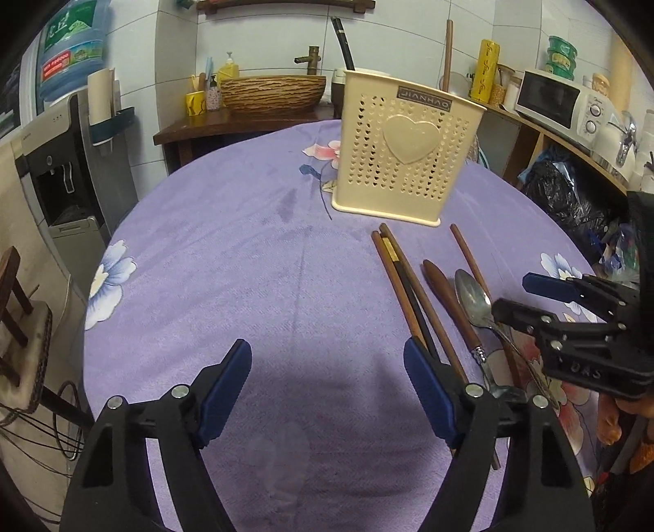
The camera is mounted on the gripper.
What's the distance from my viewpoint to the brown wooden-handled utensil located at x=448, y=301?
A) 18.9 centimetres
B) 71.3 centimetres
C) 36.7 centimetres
A) 18.9 centimetres
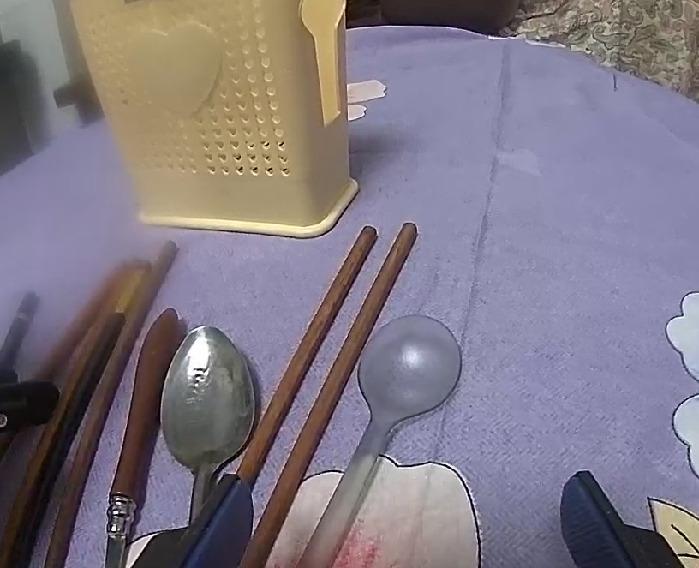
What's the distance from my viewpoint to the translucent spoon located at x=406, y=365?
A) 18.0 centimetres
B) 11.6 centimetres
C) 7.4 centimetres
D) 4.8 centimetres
A) 18.0 centimetres
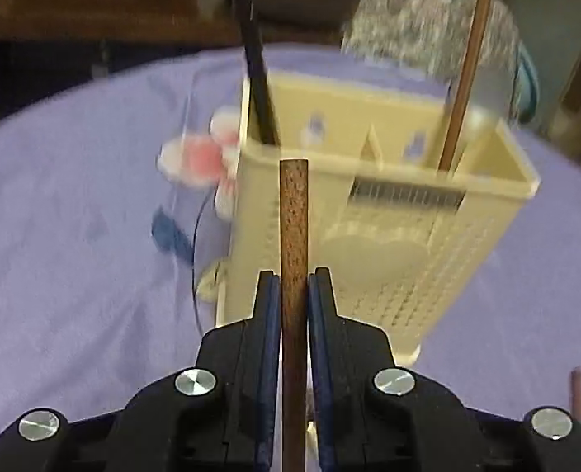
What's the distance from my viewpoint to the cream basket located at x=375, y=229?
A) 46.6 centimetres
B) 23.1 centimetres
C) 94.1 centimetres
B) 23.1 centimetres
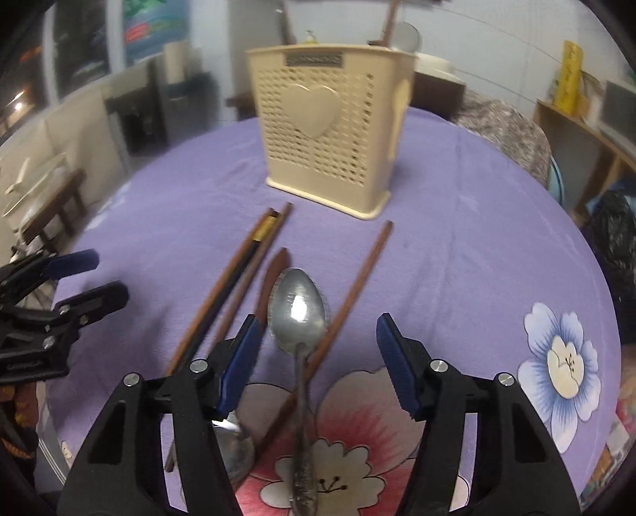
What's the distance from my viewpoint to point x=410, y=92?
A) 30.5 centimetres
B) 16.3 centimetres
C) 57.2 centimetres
B) 16.3 centimetres
